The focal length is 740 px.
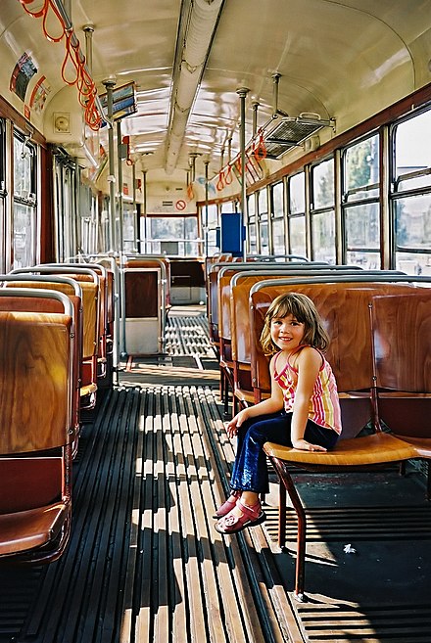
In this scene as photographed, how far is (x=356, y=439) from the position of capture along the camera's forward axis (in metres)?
2.63

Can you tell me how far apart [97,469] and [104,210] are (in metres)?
10.7

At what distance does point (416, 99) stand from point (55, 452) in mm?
3994

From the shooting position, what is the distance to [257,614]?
7.05 ft

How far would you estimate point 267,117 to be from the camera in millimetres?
9305

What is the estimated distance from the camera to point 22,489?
6.93ft

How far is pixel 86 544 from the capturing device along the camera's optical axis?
8.73ft

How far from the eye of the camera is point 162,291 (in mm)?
7324

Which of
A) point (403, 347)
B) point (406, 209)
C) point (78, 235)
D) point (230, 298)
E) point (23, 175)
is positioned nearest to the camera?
point (403, 347)

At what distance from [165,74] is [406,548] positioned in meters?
6.37

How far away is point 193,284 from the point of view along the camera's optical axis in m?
15.4

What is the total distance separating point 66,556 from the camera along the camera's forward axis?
2.57m

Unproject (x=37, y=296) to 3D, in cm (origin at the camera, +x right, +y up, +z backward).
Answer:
(-63, 9, -260)

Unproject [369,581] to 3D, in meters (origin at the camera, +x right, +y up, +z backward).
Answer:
(0.50, -0.84, -2.37)

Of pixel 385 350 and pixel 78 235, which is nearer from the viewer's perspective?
pixel 385 350

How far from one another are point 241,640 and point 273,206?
970 centimetres

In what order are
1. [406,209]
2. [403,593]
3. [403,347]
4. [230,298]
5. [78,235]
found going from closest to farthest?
[403,593], [403,347], [230,298], [406,209], [78,235]

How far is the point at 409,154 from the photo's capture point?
537cm

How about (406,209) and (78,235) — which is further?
(78,235)

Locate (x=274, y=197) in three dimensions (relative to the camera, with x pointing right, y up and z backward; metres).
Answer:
(0.90, 1.89, -11.20)

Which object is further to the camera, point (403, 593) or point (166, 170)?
point (166, 170)

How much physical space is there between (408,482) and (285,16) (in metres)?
3.83

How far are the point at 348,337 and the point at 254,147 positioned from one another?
7.32 m
